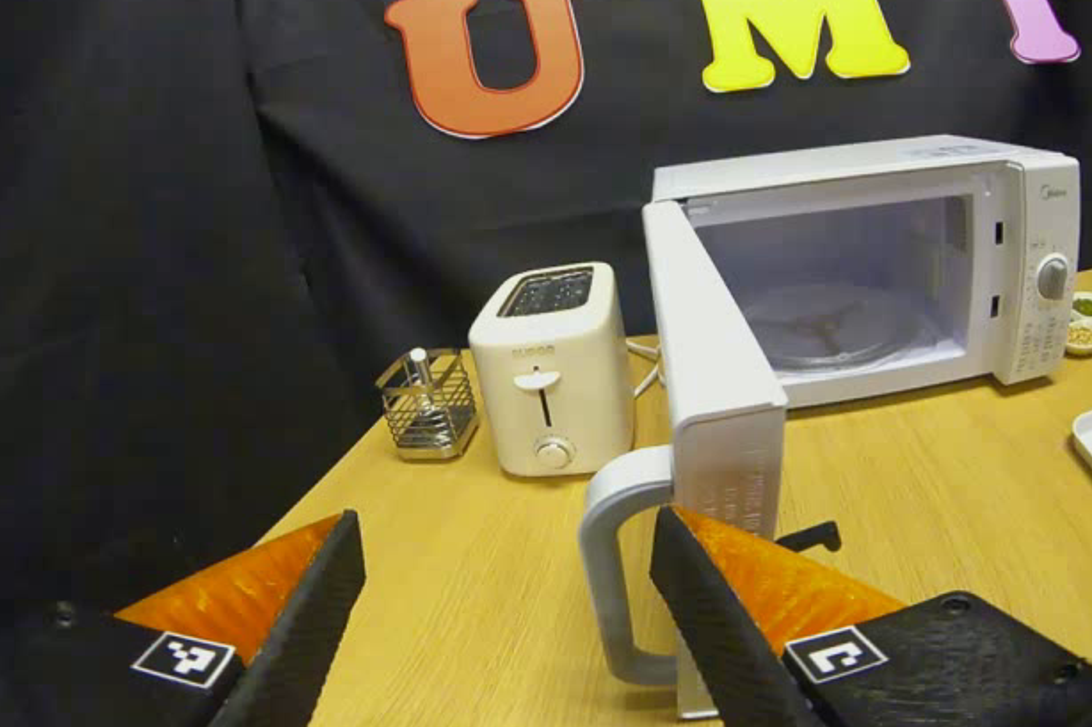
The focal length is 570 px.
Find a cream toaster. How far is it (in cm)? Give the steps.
Position in the image: (546, 331)
Endpoints: (480, 385), (627, 360)
Size in pixels = sqrt((627 - 480)**2 + (385 - 360)**2) = 149 px
True size ~ 11.8 cm
Distance from the camera = focal length * true size / size in pixels = 570 * 11.8 / 149 = 45.1 cm
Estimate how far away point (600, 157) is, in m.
0.778
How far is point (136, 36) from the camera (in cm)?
62.7
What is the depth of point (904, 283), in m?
0.527
